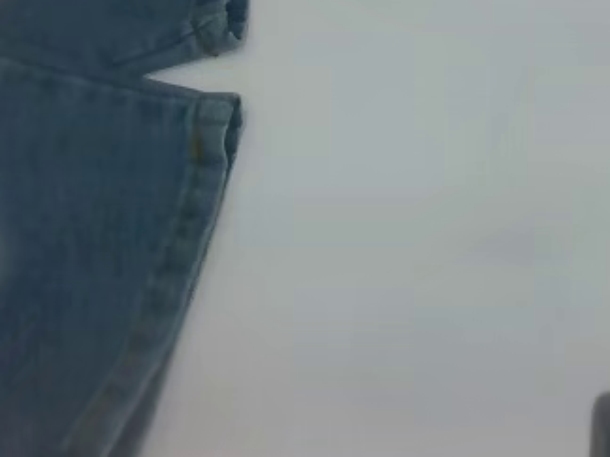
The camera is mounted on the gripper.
how far apart the leg hems at column 198, row 158 and the point at column 281, row 177
Answer in a sentence. Between the leg hems at column 198, row 158 and the point at column 281, row 177, the distance is 3.7 centimetres.
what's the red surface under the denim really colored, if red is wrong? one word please white
Please tell me the depth of the leg hems at column 198, row 158 as seen from the camera. Answer in a sentence. The depth at the leg hems at column 198, row 158 is 49.2 centimetres.
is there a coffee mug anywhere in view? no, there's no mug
In the actual world, the point at column 277, row 442 is how far from the point at column 264, row 350? Answer in a sentence. The point at column 277, row 442 and the point at column 264, row 350 sit about 3.7 centimetres from each other.
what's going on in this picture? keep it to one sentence part of a blue denim garment is lying on a plain white surface, with a bit of something dark at the lower right edge.
